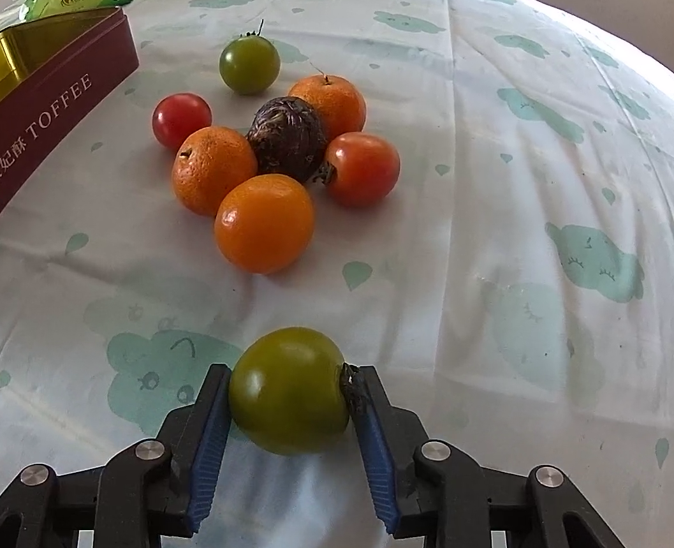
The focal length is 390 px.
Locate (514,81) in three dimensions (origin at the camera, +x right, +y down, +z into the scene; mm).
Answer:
(143, -148, 259)

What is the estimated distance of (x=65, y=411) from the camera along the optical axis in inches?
4.43

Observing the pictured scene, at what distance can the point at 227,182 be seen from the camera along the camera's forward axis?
143 millimetres

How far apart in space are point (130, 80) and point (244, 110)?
0.346ft

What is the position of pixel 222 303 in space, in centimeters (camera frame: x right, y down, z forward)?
(-4.2, 1.1, 14.2)

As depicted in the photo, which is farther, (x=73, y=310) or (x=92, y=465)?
(x=73, y=310)

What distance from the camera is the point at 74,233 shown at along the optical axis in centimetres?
15.4

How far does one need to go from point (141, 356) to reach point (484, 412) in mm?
126

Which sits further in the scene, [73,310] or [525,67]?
[525,67]

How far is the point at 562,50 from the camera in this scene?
32.4cm

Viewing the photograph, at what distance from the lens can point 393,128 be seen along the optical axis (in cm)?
20.6

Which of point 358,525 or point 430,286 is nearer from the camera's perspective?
point 358,525

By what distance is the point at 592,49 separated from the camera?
35.3cm

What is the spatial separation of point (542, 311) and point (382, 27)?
0.267 metres

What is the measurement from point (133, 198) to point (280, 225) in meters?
0.088

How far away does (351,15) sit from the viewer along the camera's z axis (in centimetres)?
29.9

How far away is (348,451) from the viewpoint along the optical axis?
4.61 inches
